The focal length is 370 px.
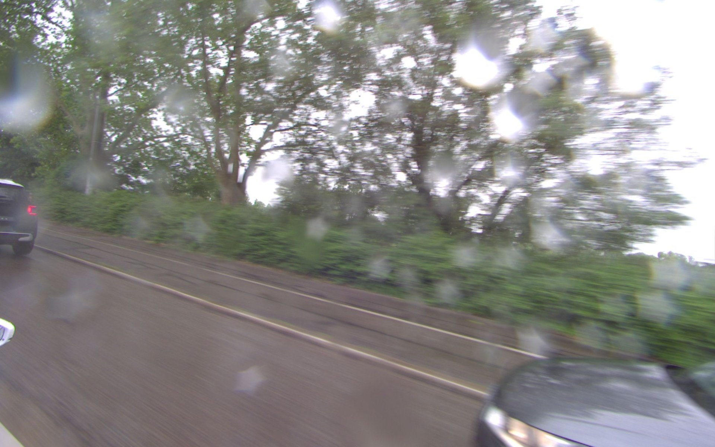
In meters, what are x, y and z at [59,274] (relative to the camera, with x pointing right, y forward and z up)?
(-5.65, 6.92, -0.74)

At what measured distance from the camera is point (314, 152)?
37.2 ft

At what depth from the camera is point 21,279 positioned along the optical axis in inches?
270

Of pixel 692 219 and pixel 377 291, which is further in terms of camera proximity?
pixel 377 291

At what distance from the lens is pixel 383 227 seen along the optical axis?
32.1 feet

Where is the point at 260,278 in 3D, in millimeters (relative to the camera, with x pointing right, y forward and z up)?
(-2427, 9057, -1059)

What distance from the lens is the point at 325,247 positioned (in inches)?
381

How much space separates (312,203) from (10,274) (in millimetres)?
7166

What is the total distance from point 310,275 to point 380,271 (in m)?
2.22

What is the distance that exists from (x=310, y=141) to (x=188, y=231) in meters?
5.29

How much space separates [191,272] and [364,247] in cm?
418

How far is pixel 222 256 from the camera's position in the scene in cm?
1176

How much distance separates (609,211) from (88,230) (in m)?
18.5

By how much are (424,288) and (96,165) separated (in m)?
17.9

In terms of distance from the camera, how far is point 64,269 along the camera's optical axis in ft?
24.7

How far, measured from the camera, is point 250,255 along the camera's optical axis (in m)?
11.3

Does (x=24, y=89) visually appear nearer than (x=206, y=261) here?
No

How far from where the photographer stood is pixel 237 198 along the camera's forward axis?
1572 centimetres

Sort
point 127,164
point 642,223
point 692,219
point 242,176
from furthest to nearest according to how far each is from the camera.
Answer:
point 127,164 > point 242,176 > point 642,223 > point 692,219

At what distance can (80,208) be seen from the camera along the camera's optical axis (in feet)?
53.6

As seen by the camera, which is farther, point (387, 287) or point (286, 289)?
point (387, 287)

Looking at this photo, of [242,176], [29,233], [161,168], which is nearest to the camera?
[29,233]

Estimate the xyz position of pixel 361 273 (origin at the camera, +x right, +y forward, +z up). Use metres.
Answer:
(0.06, 9.45, -0.98)
